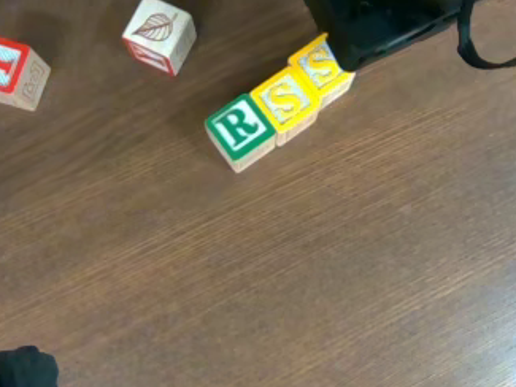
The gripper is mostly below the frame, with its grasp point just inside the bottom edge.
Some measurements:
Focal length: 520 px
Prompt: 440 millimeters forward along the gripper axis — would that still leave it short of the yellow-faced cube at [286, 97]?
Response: nope

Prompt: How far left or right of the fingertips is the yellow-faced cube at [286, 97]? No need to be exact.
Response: left: 13 millimeters

